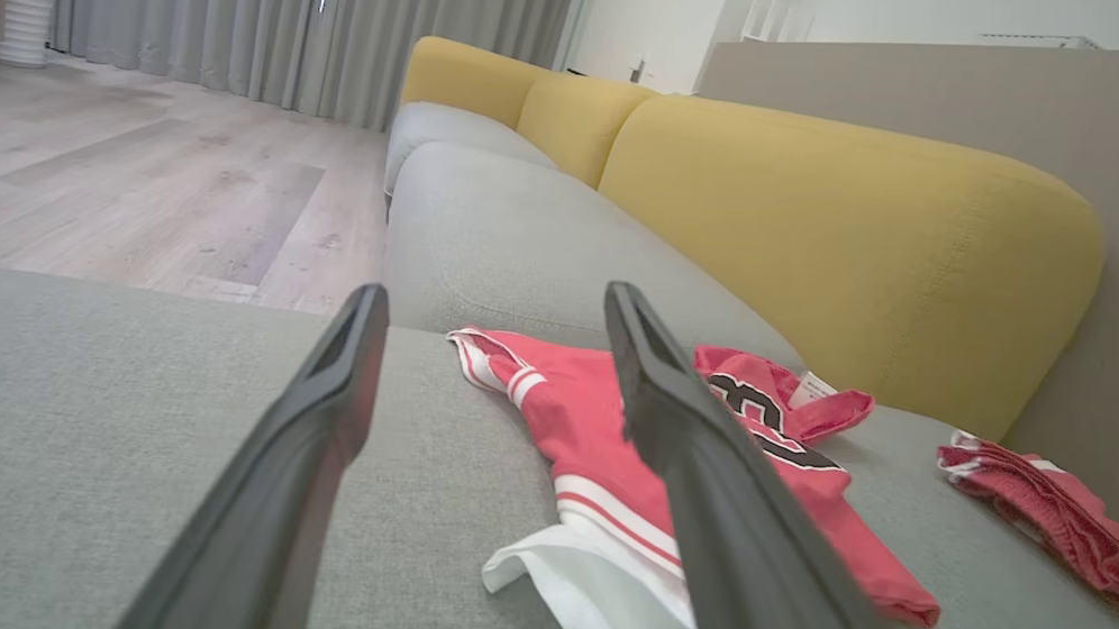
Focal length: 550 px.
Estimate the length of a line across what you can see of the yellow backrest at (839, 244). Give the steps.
Real size: about 110.0 cm
Endpoints: (606, 167), (1076, 324)
Apparent size = sqrt((1076 - 606)^2 + (324 - 167)^2) = 496 px
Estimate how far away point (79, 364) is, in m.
0.30
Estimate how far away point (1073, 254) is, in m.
0.69
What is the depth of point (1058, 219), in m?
0.68
